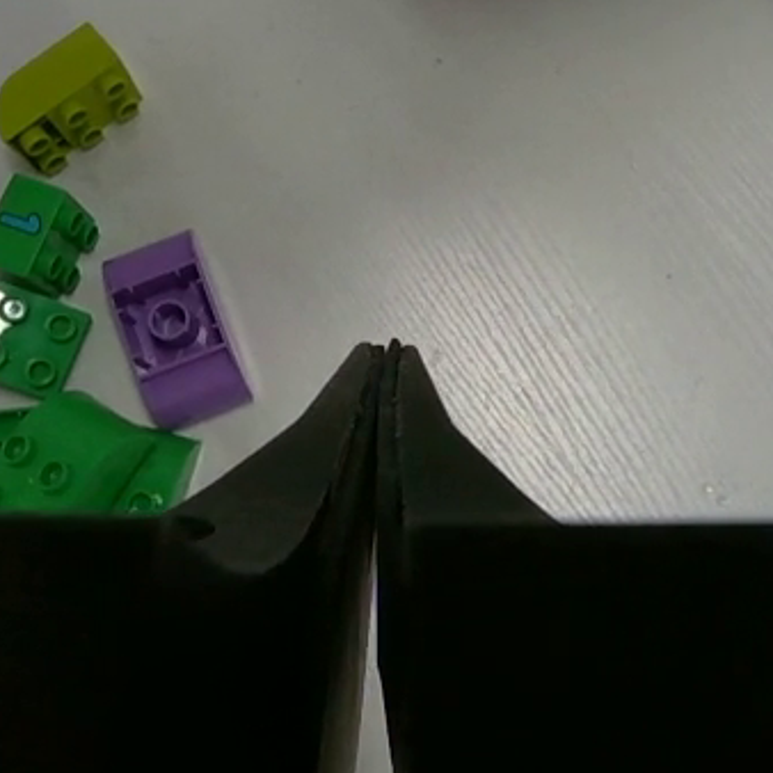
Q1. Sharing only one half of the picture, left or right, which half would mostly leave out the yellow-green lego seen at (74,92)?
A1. right

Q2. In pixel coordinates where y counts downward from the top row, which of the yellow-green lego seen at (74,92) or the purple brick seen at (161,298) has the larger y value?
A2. the purple brick

